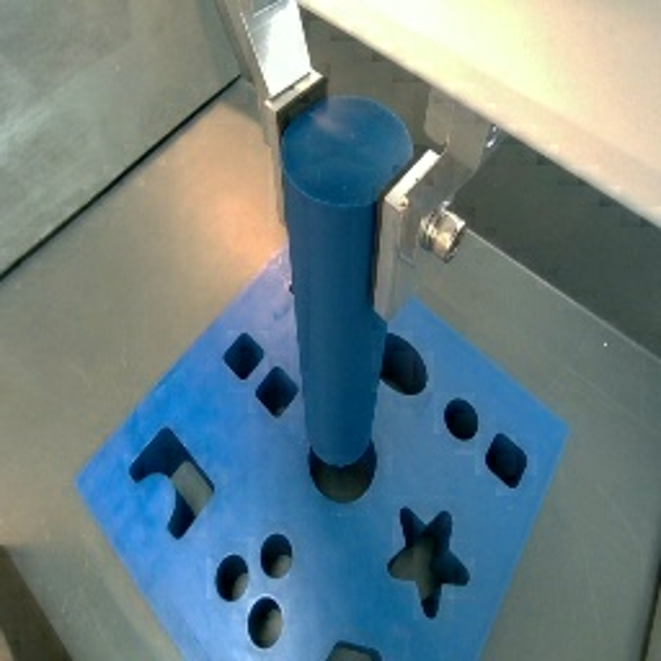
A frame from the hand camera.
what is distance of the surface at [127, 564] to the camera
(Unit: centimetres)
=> about 22.7 centimetres
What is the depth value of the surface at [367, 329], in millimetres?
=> about 147 millimetres
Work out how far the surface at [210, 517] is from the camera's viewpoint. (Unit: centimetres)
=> about 23.8 centimetres
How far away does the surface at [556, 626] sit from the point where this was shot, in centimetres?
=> about 26.0 centimetres
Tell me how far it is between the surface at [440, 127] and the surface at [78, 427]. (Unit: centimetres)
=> about 32.1 centimetres
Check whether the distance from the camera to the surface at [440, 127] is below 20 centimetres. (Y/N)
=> Y
